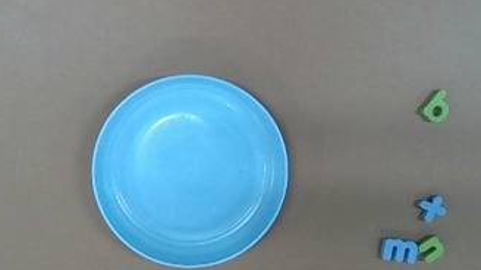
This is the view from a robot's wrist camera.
Which horizontal direction does the small blue x-shaped letter take toward the blue plate at (189, 170) in this image, right or left?
[1] left
[2] right
[1]
Is the blue plate at (189, 170) over 50 centimeters across?
[1] No
[2] Yes
[1]
